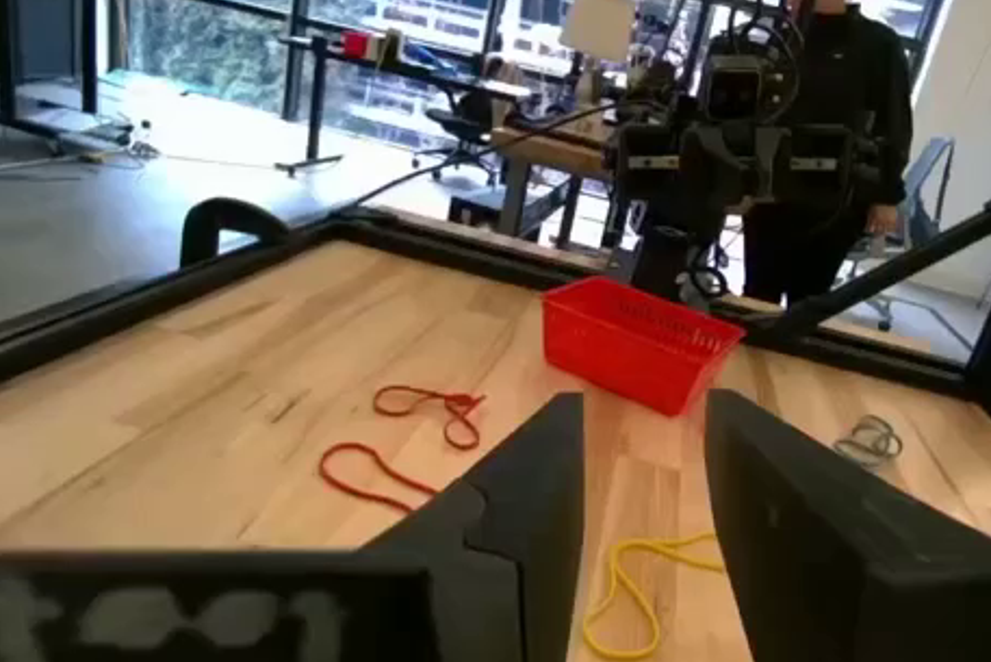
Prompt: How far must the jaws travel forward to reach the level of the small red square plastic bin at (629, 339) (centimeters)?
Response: about 41 centimeters

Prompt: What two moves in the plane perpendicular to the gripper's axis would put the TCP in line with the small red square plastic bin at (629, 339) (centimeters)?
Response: 2 centimeters to the right and 16 centimeters down

